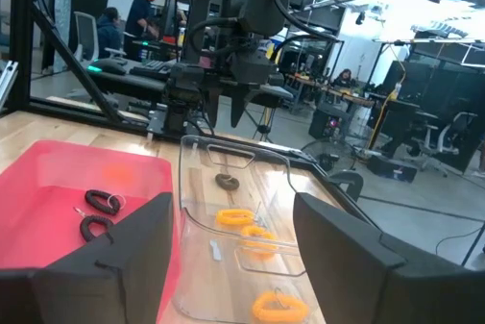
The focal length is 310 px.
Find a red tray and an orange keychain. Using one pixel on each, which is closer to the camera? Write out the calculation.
Red tray: pixel (13, 229), depth ≈ 34.3 cm
Orange keychain: pixel (235, 216), depth ≈ 47.6 cm
Compare the depths: 34.3 < 47.6
Closer: red tray
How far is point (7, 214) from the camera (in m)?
0.34
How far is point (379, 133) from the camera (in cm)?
437.9
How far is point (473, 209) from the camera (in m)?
3.68
